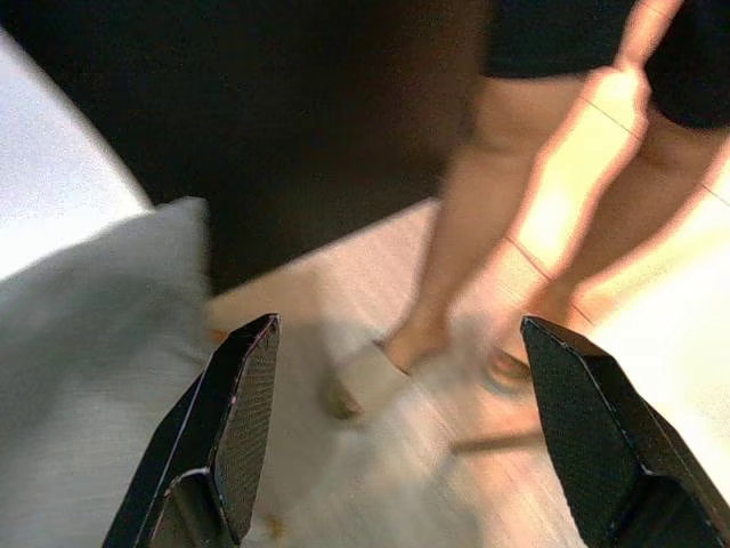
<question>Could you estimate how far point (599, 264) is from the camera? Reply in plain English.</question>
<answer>Point (599, 264) appears at a camera distance of 26.9 inches.</answer>
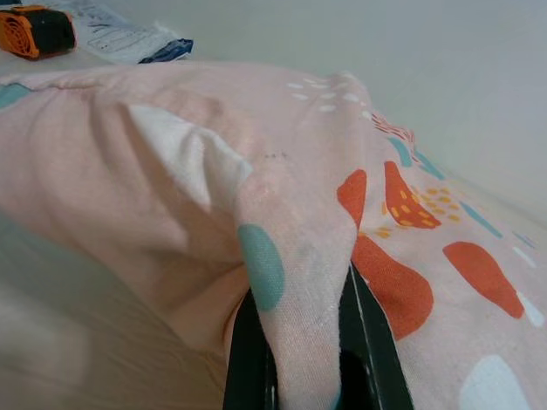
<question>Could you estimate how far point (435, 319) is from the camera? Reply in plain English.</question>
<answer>Point (435, 319) appears at a camera distance of 3.7 inches.</answer>
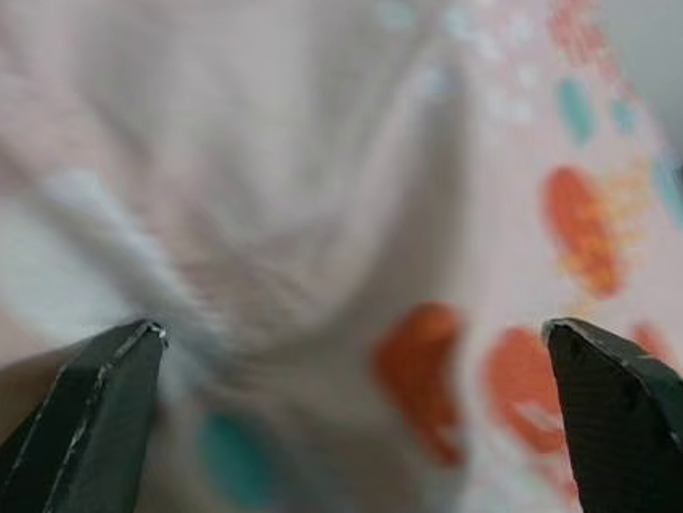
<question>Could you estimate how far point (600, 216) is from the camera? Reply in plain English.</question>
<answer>Point (600, 216) appears at a camera distance of 6.7 inches.</answer>
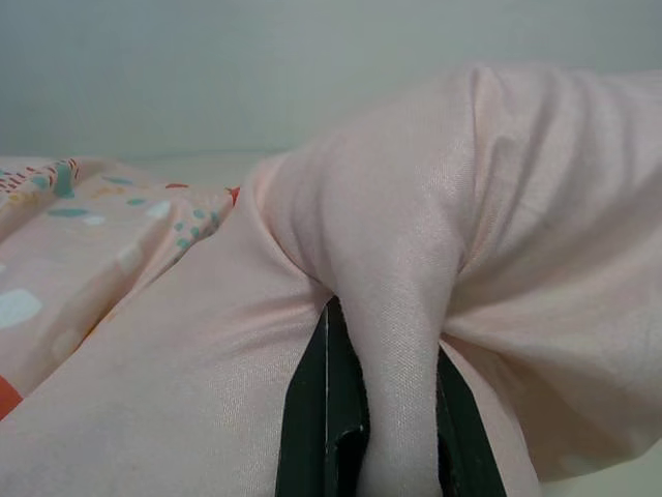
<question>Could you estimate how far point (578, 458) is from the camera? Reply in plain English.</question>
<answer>Point (578, 458) appears at a camera distance of 5.5 inches.</answer>
